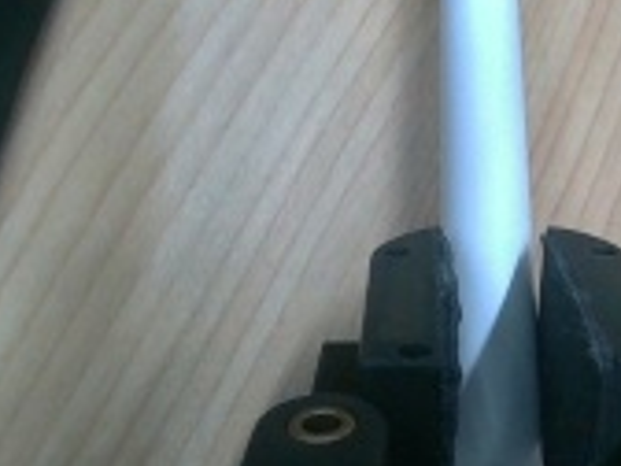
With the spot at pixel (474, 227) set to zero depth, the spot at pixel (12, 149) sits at 42 mm.
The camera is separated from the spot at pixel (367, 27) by 147 mm.
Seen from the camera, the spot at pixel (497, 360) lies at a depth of 93 mm.
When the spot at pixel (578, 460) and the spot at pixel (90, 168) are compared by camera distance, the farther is the spot at pixel (90, 168).
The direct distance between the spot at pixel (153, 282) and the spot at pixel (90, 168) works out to 24 mm.
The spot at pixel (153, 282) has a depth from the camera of 129 mm.
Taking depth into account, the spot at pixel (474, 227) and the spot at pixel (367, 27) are 60 mm apart.
